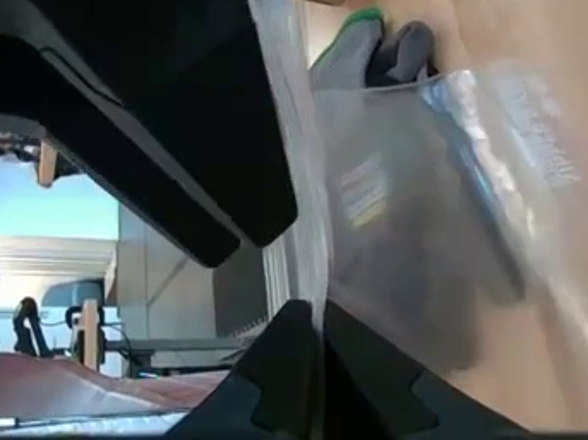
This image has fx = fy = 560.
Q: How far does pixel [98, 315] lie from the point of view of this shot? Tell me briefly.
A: I'd say 207.4 cm.
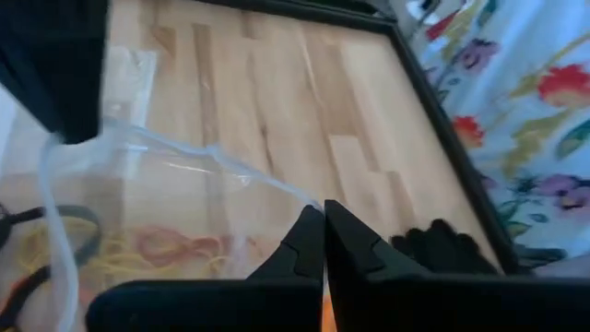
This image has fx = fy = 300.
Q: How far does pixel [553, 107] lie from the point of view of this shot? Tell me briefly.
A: I'd say 94.1 cm.
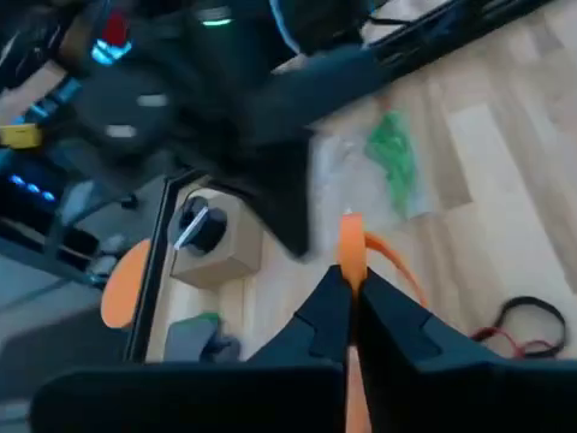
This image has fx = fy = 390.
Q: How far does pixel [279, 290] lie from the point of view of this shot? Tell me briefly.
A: I'd say 45.0 cm.
